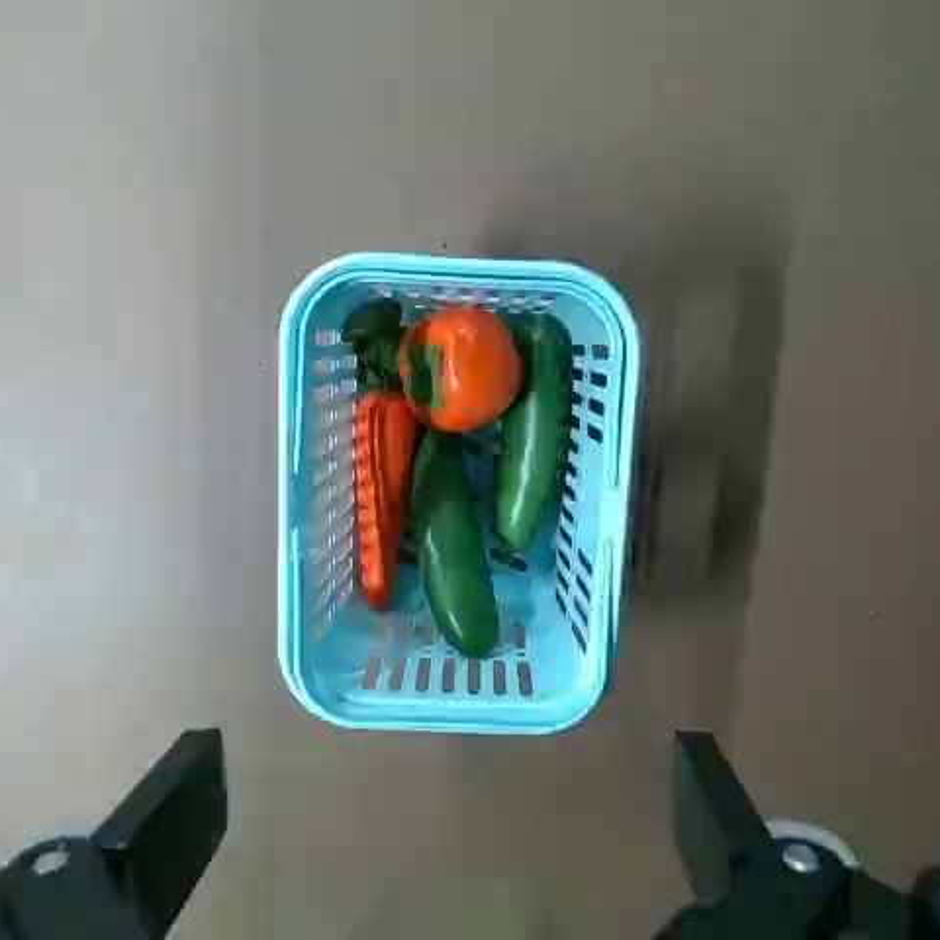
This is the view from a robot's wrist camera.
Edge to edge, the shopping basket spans 8 inches.
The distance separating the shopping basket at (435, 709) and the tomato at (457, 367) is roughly 8 inches.
